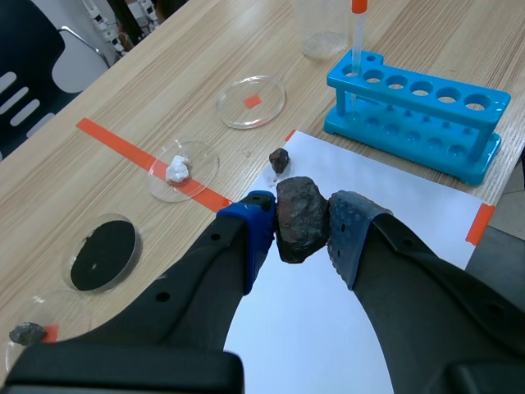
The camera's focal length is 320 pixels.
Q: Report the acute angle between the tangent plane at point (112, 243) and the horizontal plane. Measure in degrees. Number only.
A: 6
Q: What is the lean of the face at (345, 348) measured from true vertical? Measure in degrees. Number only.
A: 90
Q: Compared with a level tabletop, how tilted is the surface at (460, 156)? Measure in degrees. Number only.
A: 5
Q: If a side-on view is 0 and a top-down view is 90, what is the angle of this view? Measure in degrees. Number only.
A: 55
